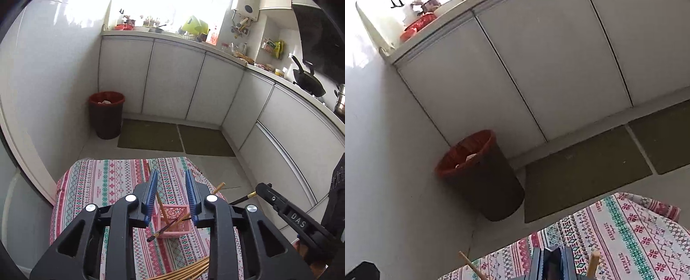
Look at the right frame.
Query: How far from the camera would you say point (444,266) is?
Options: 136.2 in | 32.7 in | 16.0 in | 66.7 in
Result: 32.7 in
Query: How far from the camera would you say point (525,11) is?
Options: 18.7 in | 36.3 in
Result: 36.3 in
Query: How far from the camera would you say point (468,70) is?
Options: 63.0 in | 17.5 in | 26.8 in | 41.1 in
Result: 41.1 in
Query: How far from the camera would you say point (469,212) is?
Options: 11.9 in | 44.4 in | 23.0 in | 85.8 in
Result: 44.4 in
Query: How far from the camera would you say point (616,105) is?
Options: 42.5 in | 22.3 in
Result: 42.5 in
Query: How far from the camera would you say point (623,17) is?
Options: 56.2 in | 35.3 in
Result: 35.3 in
